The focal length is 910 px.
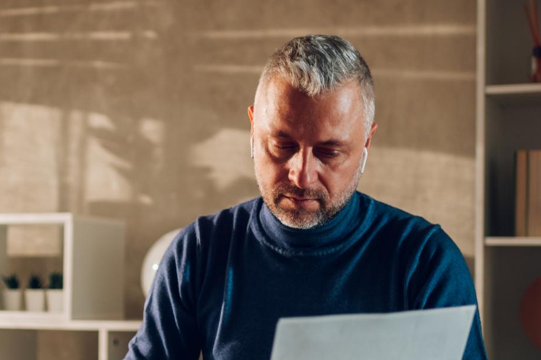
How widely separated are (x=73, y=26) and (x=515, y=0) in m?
1.55

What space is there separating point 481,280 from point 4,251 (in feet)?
5.54

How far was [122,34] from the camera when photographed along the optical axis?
3303 millimetres

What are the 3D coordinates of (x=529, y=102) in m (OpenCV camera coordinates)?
(0.76, -0.22, 2.79)

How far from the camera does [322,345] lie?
3.18 feet

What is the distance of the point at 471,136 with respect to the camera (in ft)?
9.41

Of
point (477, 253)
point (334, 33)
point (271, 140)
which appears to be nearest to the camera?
point (271, 140)

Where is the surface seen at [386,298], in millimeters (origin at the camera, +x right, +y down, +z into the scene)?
(218, 223, 1723)

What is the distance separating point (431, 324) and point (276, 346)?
0.60 feet

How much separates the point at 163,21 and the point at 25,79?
590 mm

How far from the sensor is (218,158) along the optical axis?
312cm

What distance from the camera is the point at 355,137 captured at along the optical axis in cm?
162

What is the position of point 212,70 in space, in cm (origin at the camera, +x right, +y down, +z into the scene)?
(-20, -37, 316)

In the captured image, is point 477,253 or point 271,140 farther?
point 477,253

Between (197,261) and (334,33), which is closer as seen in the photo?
(197,261)

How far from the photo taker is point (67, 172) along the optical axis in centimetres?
329

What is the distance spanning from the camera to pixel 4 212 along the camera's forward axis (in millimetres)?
3344

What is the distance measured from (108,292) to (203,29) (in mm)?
972

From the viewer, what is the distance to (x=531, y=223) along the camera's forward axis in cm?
258

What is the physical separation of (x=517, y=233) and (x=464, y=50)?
64 cm

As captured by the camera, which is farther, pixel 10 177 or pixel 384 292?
pixel 10 177

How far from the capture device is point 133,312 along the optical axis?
3.13 metres

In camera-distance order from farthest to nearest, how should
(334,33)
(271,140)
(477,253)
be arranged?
(334,33) > (477,253) > (271,140)
